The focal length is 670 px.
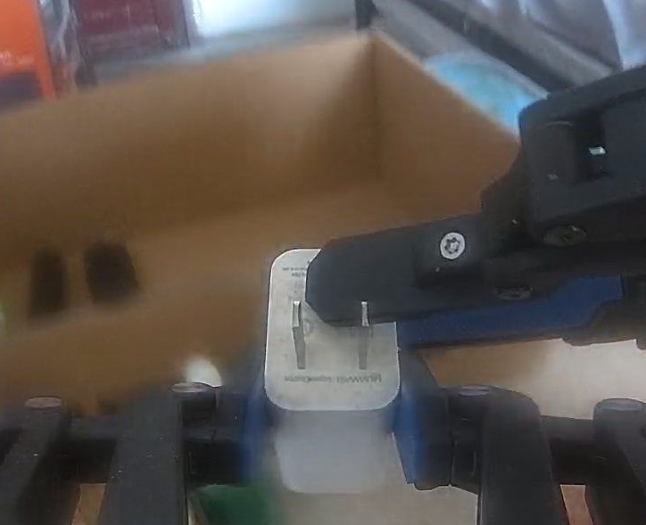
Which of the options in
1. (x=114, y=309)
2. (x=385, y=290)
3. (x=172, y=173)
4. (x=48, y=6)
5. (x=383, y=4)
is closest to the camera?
(x=385, y=290)

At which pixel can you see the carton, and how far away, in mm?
(172, 168), 408 mm

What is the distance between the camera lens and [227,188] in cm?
42.9

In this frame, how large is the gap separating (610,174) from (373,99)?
0.365 meters

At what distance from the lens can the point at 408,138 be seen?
384mm

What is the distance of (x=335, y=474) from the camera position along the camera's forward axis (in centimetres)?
12.8

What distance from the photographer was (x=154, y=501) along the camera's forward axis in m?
0.074

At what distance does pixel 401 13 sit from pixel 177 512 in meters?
1.314

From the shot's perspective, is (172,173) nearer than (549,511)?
No

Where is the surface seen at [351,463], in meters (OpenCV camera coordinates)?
(0.005, 0.039, 0.125)

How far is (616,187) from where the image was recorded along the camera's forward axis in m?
0.070

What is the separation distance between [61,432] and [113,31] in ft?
6.824

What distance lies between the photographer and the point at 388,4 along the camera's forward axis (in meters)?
1.330

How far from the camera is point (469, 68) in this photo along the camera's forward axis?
63.1 centimetres

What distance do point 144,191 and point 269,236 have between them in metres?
0.085

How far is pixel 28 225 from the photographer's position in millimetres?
395

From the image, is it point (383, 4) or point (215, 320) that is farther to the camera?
point (383, 4)

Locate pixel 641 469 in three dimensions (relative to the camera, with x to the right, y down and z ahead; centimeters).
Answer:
(3.9, 2.7, 7.4)
